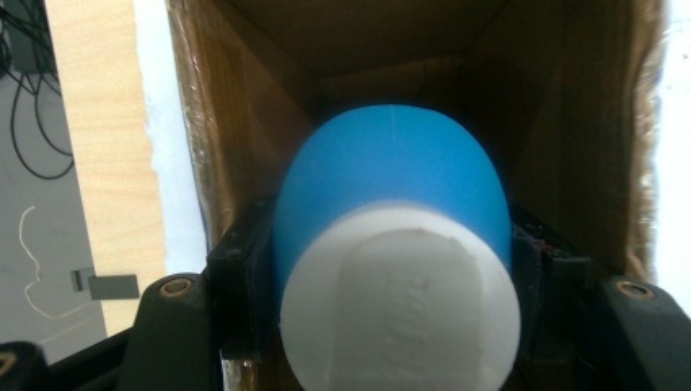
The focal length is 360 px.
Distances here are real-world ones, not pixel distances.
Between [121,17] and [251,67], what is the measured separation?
0.245m

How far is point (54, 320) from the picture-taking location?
3.888ft

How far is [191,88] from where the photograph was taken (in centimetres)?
6.8

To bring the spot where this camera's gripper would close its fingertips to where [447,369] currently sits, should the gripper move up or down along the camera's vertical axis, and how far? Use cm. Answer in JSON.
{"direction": "down", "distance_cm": 2.2}

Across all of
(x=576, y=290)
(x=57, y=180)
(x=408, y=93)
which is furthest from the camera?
(x=57, y=180)

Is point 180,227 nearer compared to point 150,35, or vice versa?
point 150,35

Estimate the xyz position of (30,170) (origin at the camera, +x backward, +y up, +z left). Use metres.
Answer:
(-1.109, 0.082, 0.998)

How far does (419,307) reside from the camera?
5.9 cm

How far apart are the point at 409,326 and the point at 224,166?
0.163ft

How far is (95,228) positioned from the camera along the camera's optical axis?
1.002 feet

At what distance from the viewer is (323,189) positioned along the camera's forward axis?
7.6cm

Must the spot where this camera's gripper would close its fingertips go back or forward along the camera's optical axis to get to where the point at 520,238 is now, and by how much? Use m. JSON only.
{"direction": "back", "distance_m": 0.033}

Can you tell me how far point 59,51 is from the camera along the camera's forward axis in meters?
0.279

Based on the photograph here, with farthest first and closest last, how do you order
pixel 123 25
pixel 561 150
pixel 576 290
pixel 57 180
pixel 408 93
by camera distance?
1. pixel 57 180
2. pixel 123 25
3. pixel 408 93
4. pixel 561 150
5. pixel 576 290

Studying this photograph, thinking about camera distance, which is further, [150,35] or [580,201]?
[150,35]

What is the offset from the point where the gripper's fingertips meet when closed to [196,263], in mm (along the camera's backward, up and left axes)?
(-172, -47, 131)

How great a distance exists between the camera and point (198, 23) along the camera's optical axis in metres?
0.069

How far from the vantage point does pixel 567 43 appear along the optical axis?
10.1cm

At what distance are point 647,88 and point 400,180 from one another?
55 millimetres

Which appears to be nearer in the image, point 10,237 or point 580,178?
point 580,178

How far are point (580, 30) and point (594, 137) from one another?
3.0 cm

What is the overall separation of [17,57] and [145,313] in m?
1.325

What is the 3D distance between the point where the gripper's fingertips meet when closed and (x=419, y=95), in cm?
14.6

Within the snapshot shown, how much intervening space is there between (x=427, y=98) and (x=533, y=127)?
0.435ft

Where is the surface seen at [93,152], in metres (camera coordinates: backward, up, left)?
(-0.291, 0.036, 0.209)

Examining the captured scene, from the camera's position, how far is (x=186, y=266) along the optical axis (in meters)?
0.288

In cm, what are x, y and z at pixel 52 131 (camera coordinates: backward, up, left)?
(-106.3, 19.7, 88.8)
